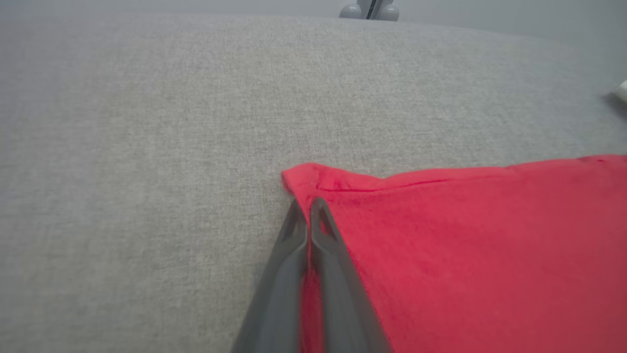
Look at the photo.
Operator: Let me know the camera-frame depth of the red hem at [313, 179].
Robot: 10.6 centimeters.
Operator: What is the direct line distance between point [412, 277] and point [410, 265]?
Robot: 0.5 centimeters.
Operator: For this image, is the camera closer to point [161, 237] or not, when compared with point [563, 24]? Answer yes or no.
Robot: Yes.
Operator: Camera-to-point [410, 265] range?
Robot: 9.4 centimeters.
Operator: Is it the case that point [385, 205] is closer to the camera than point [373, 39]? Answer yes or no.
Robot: Yes.
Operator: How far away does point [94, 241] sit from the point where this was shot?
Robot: 8.4 centimeters.
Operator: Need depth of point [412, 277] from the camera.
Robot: 9.2 centimeters.
